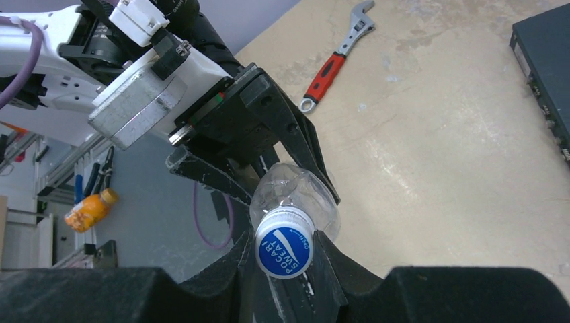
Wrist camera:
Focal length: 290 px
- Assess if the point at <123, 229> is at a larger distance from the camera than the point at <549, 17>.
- Yes.
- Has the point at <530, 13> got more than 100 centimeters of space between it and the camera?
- No.
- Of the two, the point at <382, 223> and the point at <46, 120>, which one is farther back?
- The point at <46, 120> is more distant.
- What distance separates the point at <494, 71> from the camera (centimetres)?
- Maybe 43.1 centimeters.
